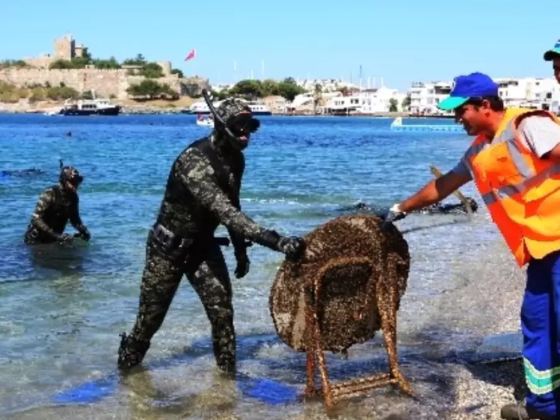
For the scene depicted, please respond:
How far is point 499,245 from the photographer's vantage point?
14.1 m

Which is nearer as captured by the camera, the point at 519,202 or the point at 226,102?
the point at 519,202

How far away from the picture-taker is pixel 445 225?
16.6m

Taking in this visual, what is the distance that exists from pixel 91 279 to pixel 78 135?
69.9 meters

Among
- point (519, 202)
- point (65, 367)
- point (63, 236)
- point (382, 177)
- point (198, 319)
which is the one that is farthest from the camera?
point (382, 177)

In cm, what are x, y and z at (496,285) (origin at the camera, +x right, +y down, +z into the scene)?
(264, 92, 1040)

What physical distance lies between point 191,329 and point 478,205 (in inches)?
540

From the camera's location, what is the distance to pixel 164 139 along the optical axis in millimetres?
73720

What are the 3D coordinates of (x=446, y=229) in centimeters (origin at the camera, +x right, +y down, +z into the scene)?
(312, 37, 1591)

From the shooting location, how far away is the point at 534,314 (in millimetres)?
4762

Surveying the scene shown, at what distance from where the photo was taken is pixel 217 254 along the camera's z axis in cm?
614

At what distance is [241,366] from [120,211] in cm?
1309

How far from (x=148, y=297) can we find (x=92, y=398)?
0.83m

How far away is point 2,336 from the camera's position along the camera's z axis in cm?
796

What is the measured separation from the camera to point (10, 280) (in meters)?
10.6

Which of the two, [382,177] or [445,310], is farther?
[382,177]

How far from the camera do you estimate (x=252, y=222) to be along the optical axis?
536 cm

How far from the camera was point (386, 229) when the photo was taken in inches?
216

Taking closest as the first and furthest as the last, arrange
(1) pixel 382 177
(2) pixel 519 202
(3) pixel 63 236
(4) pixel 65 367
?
(2) pixel 519 202 < (4) pixel 65 367 < (3) pixel 63 236 < (1) pixel 382 177

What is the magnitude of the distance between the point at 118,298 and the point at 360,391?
4.57 m

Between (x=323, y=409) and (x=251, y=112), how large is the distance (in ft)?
6.73

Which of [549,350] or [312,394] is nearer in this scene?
[549,350]

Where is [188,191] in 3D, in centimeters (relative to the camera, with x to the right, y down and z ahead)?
(-63, -13, 576)
